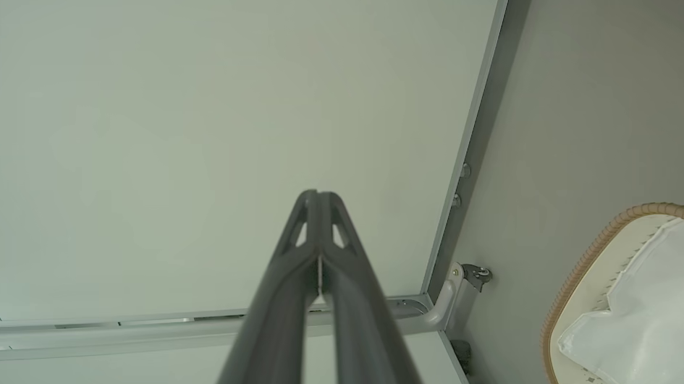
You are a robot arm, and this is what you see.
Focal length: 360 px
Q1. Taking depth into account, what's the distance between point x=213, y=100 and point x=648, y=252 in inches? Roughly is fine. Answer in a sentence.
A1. I get 26 in.

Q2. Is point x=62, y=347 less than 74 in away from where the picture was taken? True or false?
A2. True

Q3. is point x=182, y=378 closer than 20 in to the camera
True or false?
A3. False

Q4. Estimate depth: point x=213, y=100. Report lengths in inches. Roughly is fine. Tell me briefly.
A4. About 26 in from the camera.

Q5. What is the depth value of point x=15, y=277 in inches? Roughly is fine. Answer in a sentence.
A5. It's roughly 32 in from the lens.

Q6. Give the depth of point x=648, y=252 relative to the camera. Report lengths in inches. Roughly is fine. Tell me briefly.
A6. About 16 in from the camera.

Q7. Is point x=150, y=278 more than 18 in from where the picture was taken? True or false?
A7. True

